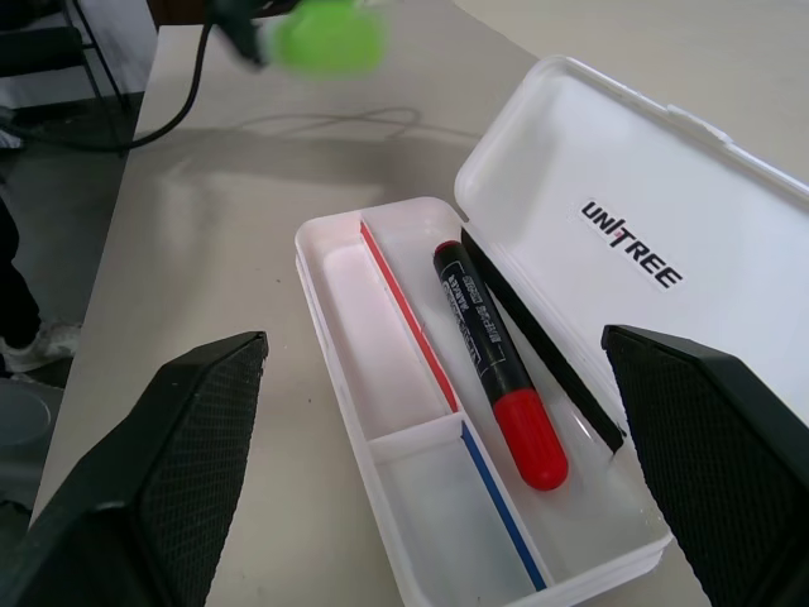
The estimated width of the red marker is 0.7 inches.
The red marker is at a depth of 7.5 inches.
